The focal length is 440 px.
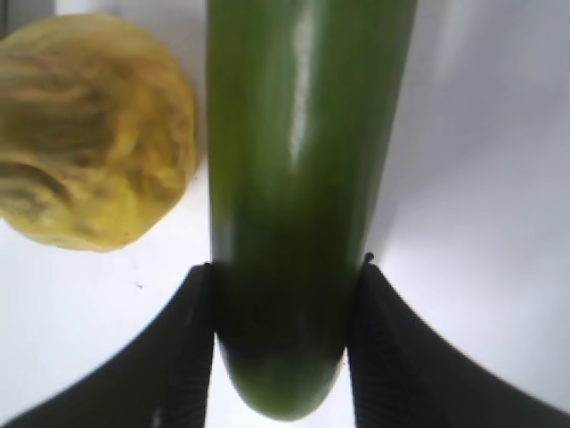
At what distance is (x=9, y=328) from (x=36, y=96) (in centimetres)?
17.2

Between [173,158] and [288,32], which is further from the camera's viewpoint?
[173,158]

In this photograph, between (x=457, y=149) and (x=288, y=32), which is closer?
(x=288, y=32)

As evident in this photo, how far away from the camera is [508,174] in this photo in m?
0.136

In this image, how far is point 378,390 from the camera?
85mm

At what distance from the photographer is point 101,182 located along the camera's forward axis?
119 millimetres

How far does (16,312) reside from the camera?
0.714 feet

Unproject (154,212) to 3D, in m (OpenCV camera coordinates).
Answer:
(-0.042, 0.005, 0.138)

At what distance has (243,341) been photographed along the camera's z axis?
0.355 feet

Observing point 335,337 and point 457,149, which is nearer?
point 335,337

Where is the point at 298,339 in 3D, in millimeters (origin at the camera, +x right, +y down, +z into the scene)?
(3, 33, 103)

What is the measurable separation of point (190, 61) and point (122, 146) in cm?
5.4

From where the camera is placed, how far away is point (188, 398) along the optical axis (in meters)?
0.077

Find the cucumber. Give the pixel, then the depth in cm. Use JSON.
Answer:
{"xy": [299, 178], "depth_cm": 8.5}

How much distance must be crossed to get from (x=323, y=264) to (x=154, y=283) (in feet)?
0.377

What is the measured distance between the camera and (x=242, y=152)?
0.290 feet

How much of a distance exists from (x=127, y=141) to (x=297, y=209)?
0.191ft

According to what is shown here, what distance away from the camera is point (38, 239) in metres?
0.129
